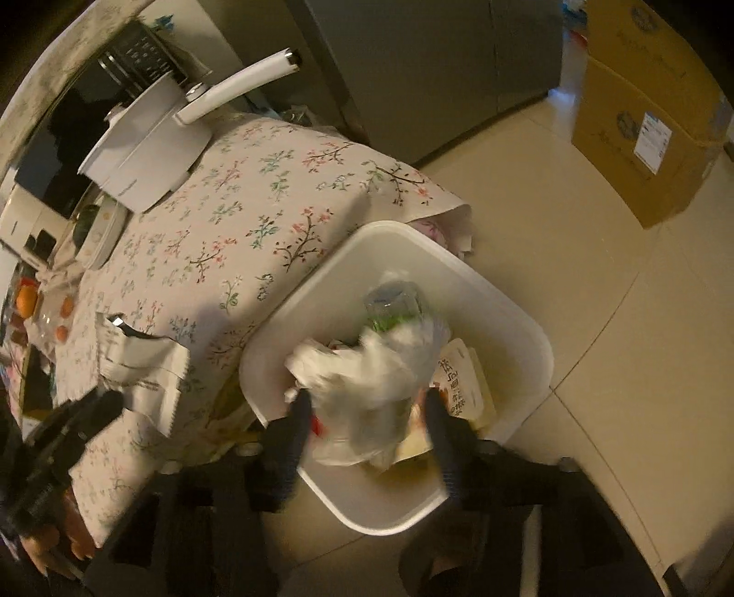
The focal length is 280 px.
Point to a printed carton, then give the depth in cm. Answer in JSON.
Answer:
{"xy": [459, 381], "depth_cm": 26.6}

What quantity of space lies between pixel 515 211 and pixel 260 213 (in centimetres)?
50.9

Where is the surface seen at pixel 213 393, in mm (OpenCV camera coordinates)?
(-160, 72, 253)

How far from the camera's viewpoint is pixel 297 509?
17.83 inches

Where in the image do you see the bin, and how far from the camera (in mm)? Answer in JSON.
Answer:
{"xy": [528, 331], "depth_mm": 200}

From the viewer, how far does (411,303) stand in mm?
319

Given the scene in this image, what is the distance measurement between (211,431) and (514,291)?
53.2 centimetres

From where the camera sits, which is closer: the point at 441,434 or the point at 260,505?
the point at 260,505

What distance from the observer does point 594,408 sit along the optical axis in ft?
1.200

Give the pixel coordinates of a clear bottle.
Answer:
[395, 303]

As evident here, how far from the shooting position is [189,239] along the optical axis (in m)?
0.280

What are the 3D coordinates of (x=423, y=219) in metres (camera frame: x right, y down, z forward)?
(0.057, -0.109, 0.279)

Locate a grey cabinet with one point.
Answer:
(413,69)

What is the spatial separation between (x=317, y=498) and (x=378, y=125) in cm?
70.6

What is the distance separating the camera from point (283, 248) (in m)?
0.222

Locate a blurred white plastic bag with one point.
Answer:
[376,368]

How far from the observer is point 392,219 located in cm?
26.4

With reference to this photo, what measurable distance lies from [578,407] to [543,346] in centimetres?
32.0

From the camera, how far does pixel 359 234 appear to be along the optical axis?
0.263 m

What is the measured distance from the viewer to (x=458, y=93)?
1.472ft

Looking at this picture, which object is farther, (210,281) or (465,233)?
(465,233)
